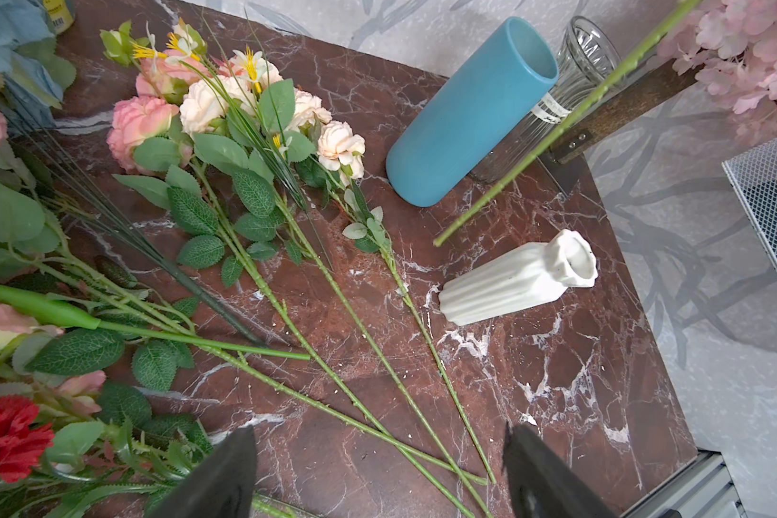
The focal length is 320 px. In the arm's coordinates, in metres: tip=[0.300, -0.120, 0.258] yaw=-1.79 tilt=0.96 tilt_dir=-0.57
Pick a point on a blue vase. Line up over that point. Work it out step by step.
Blue vase: pixel (464, 115)
Going straight down, the gripper lands at: (264, 420)
Error right in the picture ≈ 0.143 m
Error up in the picture ≈ 0.270 m
Picture right, in the arm's axes = (cos(yaw), sin(yaw)) = (cos(-1.79), sin(-1.79)) = (-0.217, -0.976)
Picture up, in the arm's axes = (-sin(yaw), cos(yaw)) = (0.976, -0.217)
Move = error right × picture right + error up × picture up = 0.143 × (-0.217, -0.976) + 0.270 × (0.976, -0.217) = (0.232, -0.198) m
Goal = tip + move = (0.300, -0.120) + (0.232, -0.198) = (0.532, -0.318) m
Distance to move = √(0.232² + (-0.198)²) = 0.305 m
Already lined up (within 0.02 m)? 0.305 ≥ 0.02, so no
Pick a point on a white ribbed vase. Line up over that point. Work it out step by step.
White ribbed vase: pixel (519, 279)
Going straight down, the gripper lands at: (264, 420)
Error right in the picture ≈ 0.207 m
Error up in the picture ≈ 0.118 m
Picture right, in the arm's axes = (cos(yaw), sin(yaw)) = (cos(-1.79), sin(-1.79)) = (-0.217, -0.976)
Picture up, in the arm's axes = (-sin(yaw), cos(yaw)) = (0.976, -0.217)
Move = error right × picture right + error up × picture up = 0.207 × (-0.217, -0.976) + 0.118 × (0.976, -0.217) = (0.070, -0.228) m
Goal = tip + move = (0.300, -0.120) + (0.070, -0.228) = (0.370, -0.348) m
Distance to move = √(0.070² + (-0.228)²) = 0.239 m
Already lined up (within 0.02 m)? 0.239 ≥ 0.02, so no
